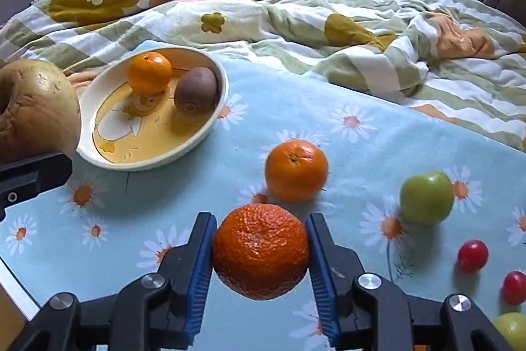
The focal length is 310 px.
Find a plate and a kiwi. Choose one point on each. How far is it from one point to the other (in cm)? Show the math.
Plate: at (129, 131), depth ~ 34.9 cm
Kiwi: at (196, 89), depth ~ 33.6 cm
Gap in the image plane ~ 9.8 cm
Depth gap = 34.9 - 33.6 = 1.3 cm
Total distance = sqrt(gap in the image plane**2 + depth gap**2) = sqrt(9.8**2 + 1.3**2) = 9.9 cm
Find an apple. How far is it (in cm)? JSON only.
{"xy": [25, 111], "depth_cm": 11.7}
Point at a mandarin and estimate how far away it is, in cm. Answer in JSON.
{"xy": [261, 254], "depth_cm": 9.6}
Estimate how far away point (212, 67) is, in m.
0.374
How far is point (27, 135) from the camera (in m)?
0.118
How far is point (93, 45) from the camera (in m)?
0.777
